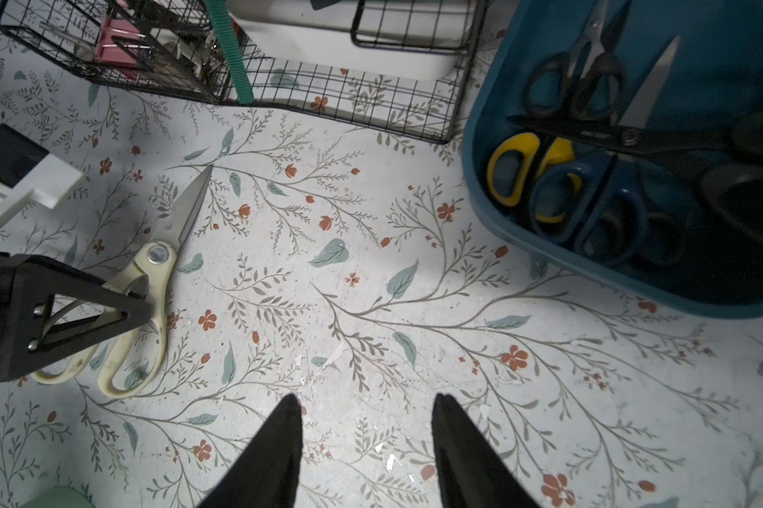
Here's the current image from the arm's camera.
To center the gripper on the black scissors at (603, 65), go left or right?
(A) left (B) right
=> B
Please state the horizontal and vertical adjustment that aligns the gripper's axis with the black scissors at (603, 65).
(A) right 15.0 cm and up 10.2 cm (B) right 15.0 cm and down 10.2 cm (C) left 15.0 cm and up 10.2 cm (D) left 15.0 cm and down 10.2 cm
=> A
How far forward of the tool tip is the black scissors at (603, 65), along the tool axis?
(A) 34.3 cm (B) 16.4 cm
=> B
